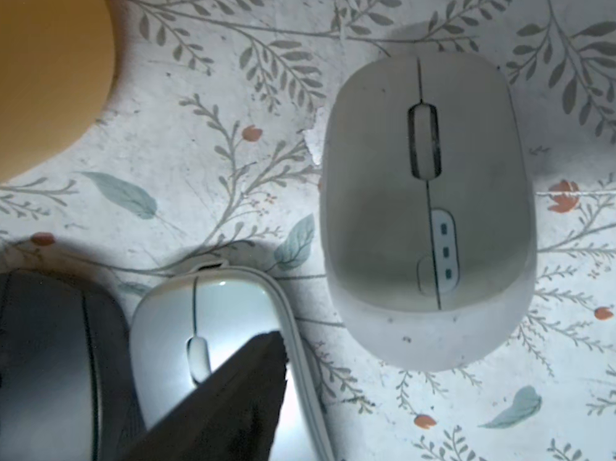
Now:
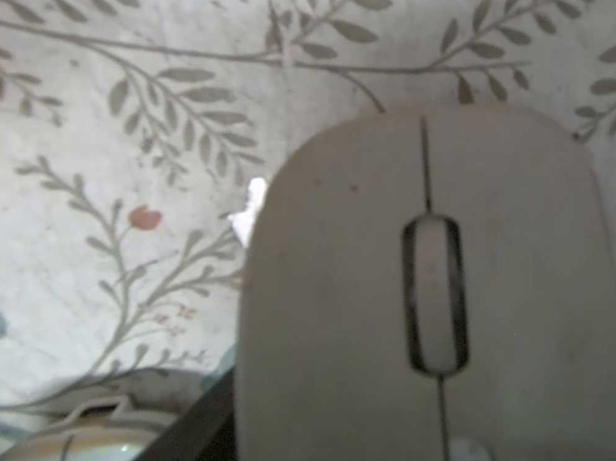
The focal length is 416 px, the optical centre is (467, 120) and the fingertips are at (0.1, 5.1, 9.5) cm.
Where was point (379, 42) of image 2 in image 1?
[394, 25]
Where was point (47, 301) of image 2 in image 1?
[184, 191]
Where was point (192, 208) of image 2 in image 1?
[280, 126]
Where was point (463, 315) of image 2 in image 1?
[438, 151]
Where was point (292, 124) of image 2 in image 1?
[344, 73]
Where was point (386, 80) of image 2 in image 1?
[397, 46]
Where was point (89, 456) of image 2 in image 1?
[211, 286]
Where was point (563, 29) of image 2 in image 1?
[496, 17]
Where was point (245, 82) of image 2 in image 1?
[318, 48]
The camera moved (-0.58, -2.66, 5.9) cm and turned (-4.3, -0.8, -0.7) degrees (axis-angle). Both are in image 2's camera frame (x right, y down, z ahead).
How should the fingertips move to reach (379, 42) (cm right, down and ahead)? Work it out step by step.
Same point in image 1: (394, 25)
Lens distortion: small, but non-square pixels can throw off triangulation
Estimated depth ≈ 7.6 cm
Right of the camera = (x − centre x) × depth ÷ focal length = (379 − 467) × 7.6 ÷ 416 = -1.6 cm
Down from the camera = (y − centre y) × depth ÷ focal length = (42 − 120) × 7.6 ÷ 416 = -1.4 cm
Offset = (right, down, depth) − fingertips = (-1.6, -1.4, 7.6) − (0.1, 5.1, 9.5) = (-1.7, -6.5, -1.9) cm
Between the fingers? no
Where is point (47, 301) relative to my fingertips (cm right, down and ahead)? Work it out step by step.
Same point in image 1: (184, 191)
Lens distortion: small
Without the rotation = (184, 191) rotated by (4.3, 0.8, 0.7) degrees = (194, 155)
Shift in x = 194 − 47 = 147 px
Pixels from centre = 194 − 467 = -273 px
Depth = (focal length × move right − pixels from centre × move ahead) ÷ shift = (416 × (-0.58) − (-273) × 5.9) ÷ 147 = (-241.28 − (-1610.7)) ÷ 147 = 1369.42 ÷ 147 = 9.3 cm
Right of the camera ≈ -9.4 cm
Down from the camera ≈ 3.8 cm
Offset = (right, down, depth) − fingertips = (-9.4, 3.8, 9.3) − (0.1, 5.1, 9.5) = (-9.5, -1.3, -0.2) cm
Between the fingers? no
